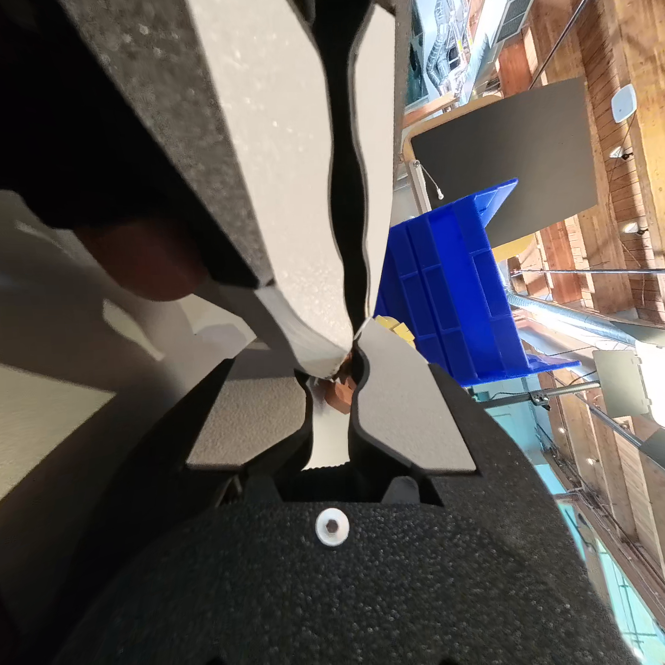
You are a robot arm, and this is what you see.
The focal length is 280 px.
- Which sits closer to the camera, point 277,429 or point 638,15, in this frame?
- point 277,429
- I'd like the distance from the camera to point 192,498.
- 5.7 centimeters
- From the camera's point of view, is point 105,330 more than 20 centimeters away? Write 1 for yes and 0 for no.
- 0
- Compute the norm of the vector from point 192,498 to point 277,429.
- 2.2 centimeters
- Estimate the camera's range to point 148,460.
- 6.3 centimeters
